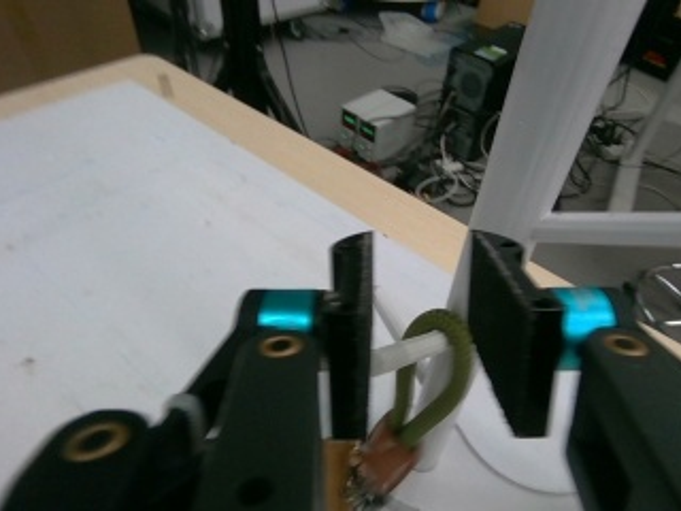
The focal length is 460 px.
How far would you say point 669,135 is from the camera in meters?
1.751

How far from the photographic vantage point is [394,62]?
7.035 ft

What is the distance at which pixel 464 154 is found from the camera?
1.577m

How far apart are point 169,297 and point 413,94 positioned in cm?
167.8

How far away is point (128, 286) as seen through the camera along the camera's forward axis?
34.5cm

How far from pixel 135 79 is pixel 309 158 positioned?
28.2 cm

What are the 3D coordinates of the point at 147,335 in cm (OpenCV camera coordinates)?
(-12.7, 5.3, 31.6)

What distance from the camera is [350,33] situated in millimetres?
2379

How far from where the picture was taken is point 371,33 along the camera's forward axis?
239.3 centimetres

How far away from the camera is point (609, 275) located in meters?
1.199

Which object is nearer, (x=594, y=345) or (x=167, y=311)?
(x=594, y=345)

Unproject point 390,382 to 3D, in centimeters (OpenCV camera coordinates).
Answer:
(3.2, 8.1, 29.5)

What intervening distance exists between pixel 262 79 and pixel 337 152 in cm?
34.1

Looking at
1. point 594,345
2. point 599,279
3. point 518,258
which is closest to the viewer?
point 594,345

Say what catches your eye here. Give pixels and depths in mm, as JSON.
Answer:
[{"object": "upright post", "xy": [552, 105], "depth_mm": 93}]

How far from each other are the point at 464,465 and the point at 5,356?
0.287 m

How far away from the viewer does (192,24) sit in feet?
4.544

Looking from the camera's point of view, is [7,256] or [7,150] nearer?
[7,256]
